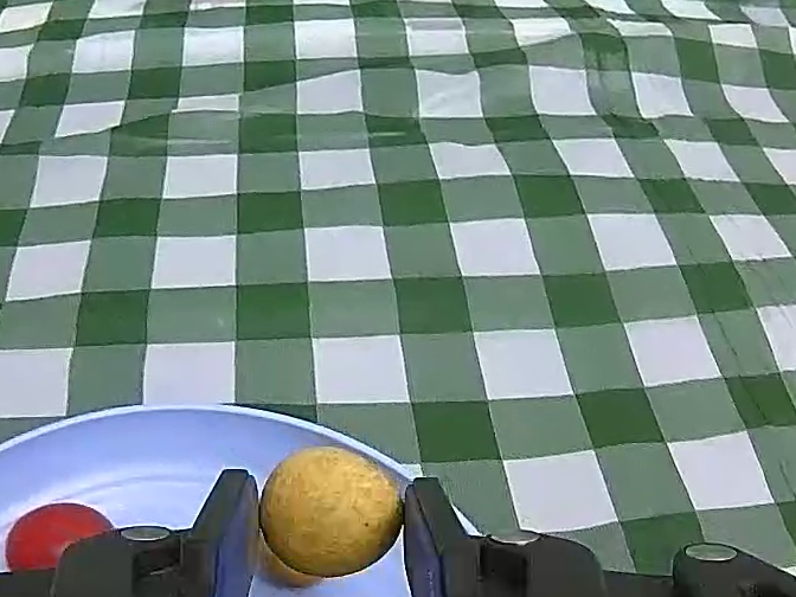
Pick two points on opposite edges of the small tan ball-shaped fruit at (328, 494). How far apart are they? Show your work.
Actual size: about 2.2 cm
Edges: (320, 446), (342, 577)
Apparent size = sqrt((342 - 320)^2 + (577 - 446)^2) = 133 px
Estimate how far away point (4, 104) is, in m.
0.448
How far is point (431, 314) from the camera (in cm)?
33.9
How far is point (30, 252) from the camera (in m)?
0.362
